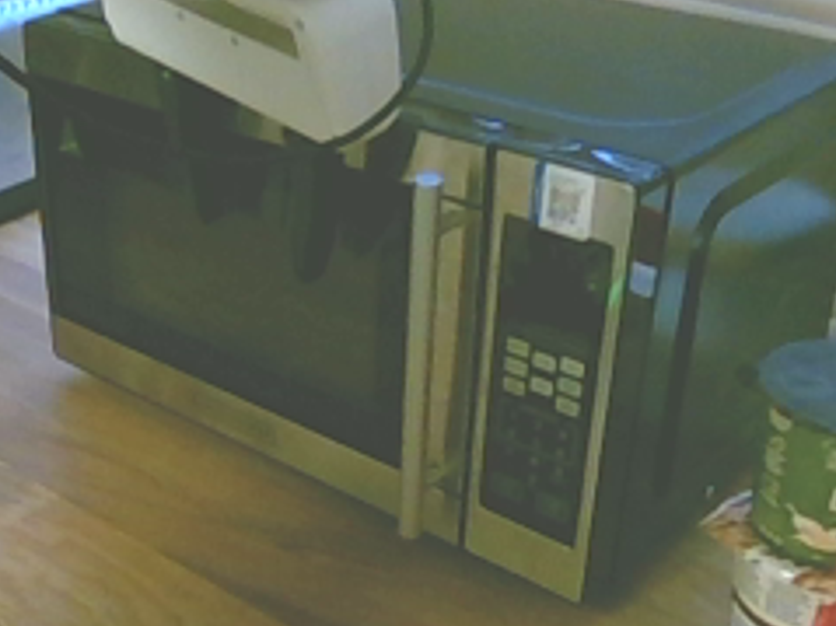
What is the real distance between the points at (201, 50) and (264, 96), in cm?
5.0
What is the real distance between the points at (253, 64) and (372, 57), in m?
0.07
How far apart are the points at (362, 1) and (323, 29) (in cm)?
2.3
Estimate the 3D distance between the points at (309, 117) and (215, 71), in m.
0.07
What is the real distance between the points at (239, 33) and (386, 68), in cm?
7.9
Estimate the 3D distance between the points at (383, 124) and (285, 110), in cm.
5.0
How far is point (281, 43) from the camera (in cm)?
62.7
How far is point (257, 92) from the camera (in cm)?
65.8
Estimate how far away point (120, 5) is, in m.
0.72
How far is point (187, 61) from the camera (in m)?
0.70
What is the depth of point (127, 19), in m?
0.73
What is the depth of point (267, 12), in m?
0.62
